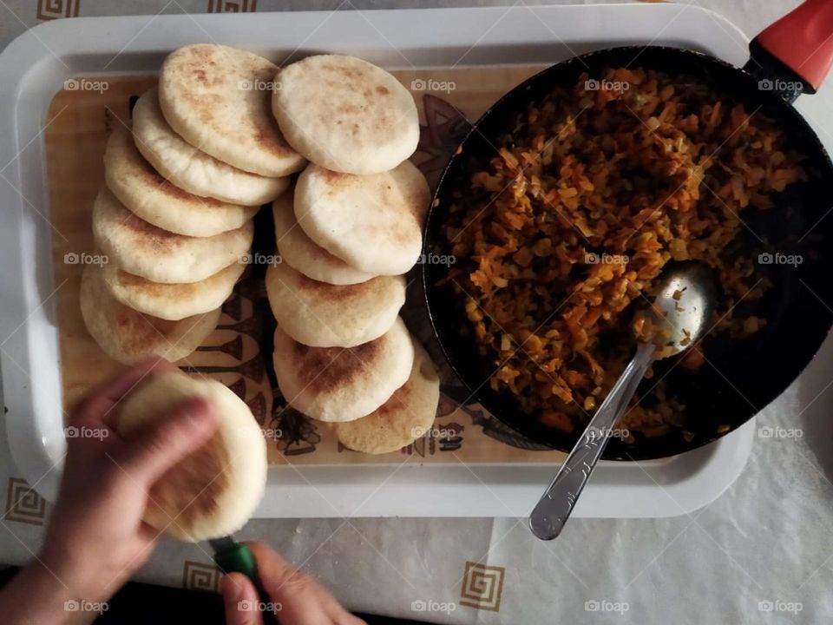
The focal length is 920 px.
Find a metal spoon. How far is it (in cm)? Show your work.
Position in the image: (683, 332)
Edges: (537, 536), (706, 267)
Span in pixels = √((706 − 537)² + (536 − 267)²) = 318 px
True span ≈ 18.6 cm
Depth = focal length × true span / span in pixels = 920 × 18.6 / 318 = 53.8 cm
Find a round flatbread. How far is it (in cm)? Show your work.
Position in the image: (209, 468)
Edges: (169, 372), (228, 534)
Span in pixels = √((228 − 169)² + (534 − 372)²) = 172 px
True span ≈ 9.8 cm
Depth = focal length × true span / span in pixels = 920 × 9.8 / 172 = 52.4 cm
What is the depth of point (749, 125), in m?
0.537
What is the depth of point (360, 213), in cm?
53.9
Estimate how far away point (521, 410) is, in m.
0.555
